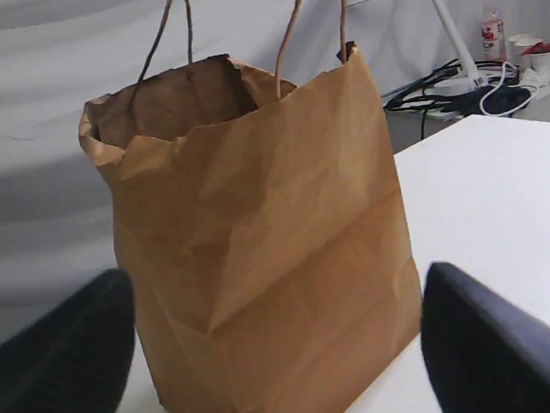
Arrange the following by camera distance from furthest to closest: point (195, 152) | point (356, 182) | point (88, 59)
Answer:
point (88, 59)
point (356, 182)
point (195, 152)

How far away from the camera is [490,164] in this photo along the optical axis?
79.0cm

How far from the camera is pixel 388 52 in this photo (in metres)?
1.764

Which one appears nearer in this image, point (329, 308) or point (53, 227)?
point (329, 308)

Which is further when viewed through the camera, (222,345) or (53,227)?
(53,227)

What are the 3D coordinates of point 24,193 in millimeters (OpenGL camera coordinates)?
(-545, 29, -1188)

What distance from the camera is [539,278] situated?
21.24 inches

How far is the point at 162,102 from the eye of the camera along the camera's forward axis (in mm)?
495

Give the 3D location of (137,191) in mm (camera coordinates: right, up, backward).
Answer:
(-86, 10, -340)

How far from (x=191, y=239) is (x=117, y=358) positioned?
219 millimetres

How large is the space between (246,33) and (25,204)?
26.24 inches

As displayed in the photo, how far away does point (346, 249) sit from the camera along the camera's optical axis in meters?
0.423

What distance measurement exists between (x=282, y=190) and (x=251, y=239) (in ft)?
0.118

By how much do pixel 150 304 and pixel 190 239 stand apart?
0.105m

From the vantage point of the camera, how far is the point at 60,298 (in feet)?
4.311

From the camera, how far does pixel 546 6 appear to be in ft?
6.013

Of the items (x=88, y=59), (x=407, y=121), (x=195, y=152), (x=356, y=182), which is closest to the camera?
(x=195, y=152)

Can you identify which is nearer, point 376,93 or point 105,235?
point 376,93

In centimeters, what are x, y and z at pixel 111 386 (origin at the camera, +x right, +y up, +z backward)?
(-3.2, -3.4, -10.8)

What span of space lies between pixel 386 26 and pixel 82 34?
3.128 ft

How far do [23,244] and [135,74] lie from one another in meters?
0.459

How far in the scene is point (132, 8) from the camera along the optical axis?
1243 millimetres

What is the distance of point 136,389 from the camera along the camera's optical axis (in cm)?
53.5
